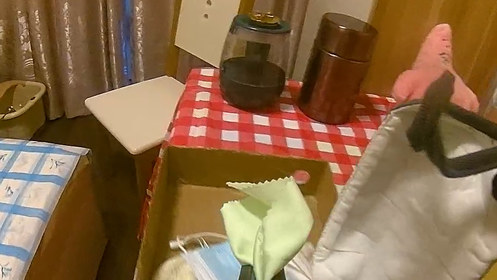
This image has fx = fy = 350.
Question: The blue face mask @ x=212, y=268 needs to end up where the white quilted mitt @ x=413, y=221 is; how far left/right, up/down and forward/back should it go by the camera's axes?
Answer: 5.3 inches right, 2.2 inches up and 5.1 inches back

Question: Is the brown canister too wide to fit between gripper fingers that open to 10 inches? True or false?
Answer: false

Question: To get the open cardboard box @ x=245, y=170 over to the light green cloth @ x=268, y=221, would it have to move closer to the camera or farther from the camera?
Answer: closer

Question: right or left: where does the open cardboard box @ x=245, y=170 have to go to get to the white quilted mitt?
Answer: right

Question: what move in the camera's directions, left/right, up/down and forward/back, gets the brown canister @ x=339, y=67 to where the blue face mask @ x=212, y=268 is?
Answer: 7.1 inches left, 11.5 inches down and 10.7 inches back

